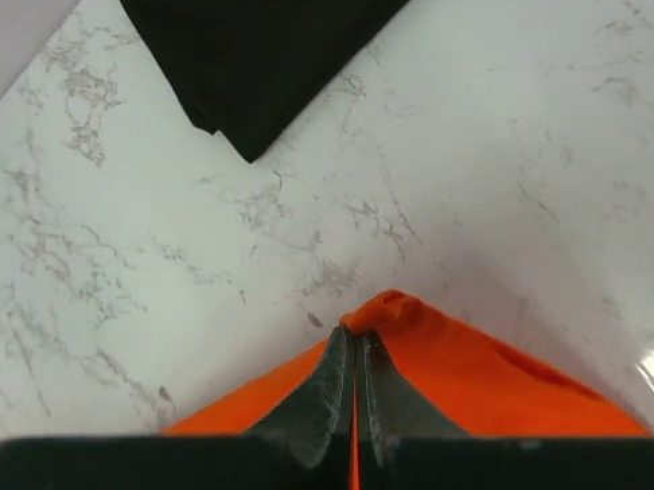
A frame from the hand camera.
The camera sees pixel (326, 307) at a depth of 31.6 centimeters.
From where the picture was taken, pixel (420, 142) is about 30.1 centimeters away.
From pixel (252, 101) to pixel (326, 307) it is 13.7 centimeters.
